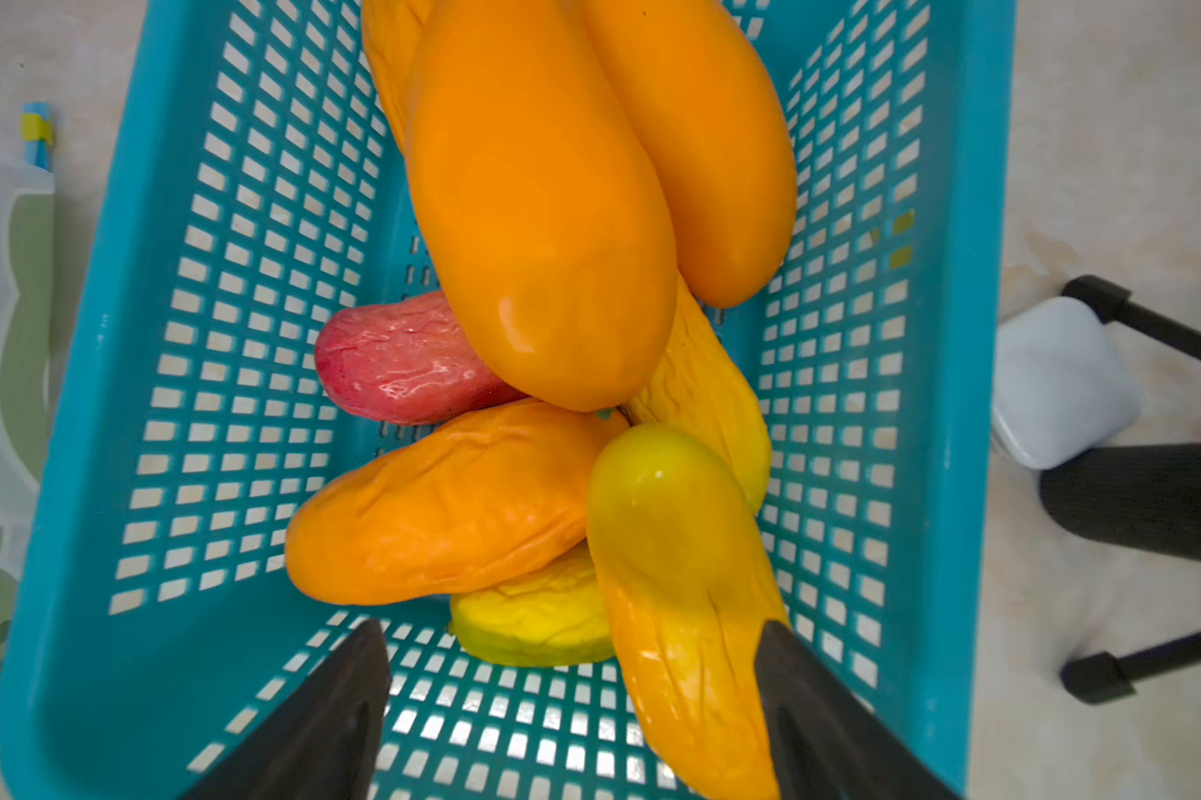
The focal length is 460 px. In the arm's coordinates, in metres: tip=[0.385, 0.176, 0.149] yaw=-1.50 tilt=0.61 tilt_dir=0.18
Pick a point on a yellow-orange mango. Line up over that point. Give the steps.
Yellow-orange mango: pixel (681, 568)
Where the gripper would land: (591, 598)
Offset right in the image ≈ 0.025 m
Offset up in the image ≈ 0.010 m
Image right, in the arm's axes = (cos(yaw), sin(yaw)) = (cos(-1.50), sin(-1.50)) = (0.071, -0.997)
Image up, in the arm's axes = (-sin(yaw), cos(yaw)) = (0.997, 0.071)
Move = offset right · image right + offset up · image up = 0.025 · (0.071, -0.997) + 0.010 · (0.997, 0.071) = (0.012, -0.024) m
New position = tip + move = (0.385, 0.176) + (0.012, -0.024) = (0.397, 0.152) m
Length of the move = √(0.012² + (-0.024)²) = 0.027 m
Lined up before the move (within 0.02 m)? 0.027 ≥ 0.02, so no
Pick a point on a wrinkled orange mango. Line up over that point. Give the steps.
Wrinkled orange mango: pixel (447, 504)
Where the gripper would land: (591, 598)
Offset right in the image ≈ -0.050 m
Offset up in the image ≈ 0.024 m
Image right, in the arm's axes = (cos(yaw), sin(yaw)) = (cos(-1.50), sin(-1.50)) = (0.071, -0.997)
Image up, in the arm's axes = (-sin(yaw), cos(yaw)) = (0.997, 0.071)
Move = offset right · image right + offset up · image up = -0.050 · (0.071, -0.997) + 0.024 · (0.997, 0.071) = (0.020, 0.052) m
New position = tip + move = (0.385, 0.176) + (0.020, 0.052) = (0.405, 0.228) m
Length of the move = √(0.020² + 0.052²) = 0.056 m
Lined up before the move (within 0.02 m)? 0.056 ≥ 0.02, so no
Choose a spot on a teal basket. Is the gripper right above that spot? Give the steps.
Teal basket: pixel (150, 283)
Where the gripper would land: (591, 598)
Offset right in the image ≈ -0.137 m
Offset up in the image ≈ 0.088 m
Image right, in the arm's axes = (cos(yaw), sin(yaw)) = (cos(-1.50), sin(-1.50)) = (0.071, -0.997)
Image up, in the arm's axes = (-sin(yaw), cos(yaw)) = (0.997, 0.071)
Move = offset right · image right + offset up · image up = -0.137 · (0.071, -0.997) + 0.088 · (0.997, 0.071) = (0.078, 0.143) m
New position = tip + move = (0.385, 0.176) + (0.078, 0.143) = (0.463, 0.319) m
Length of the move = √(0.078² + 0.143²) = 0.163 m
Lined up (within 0.02 m)? 0.163 ≥ 0.02, so no
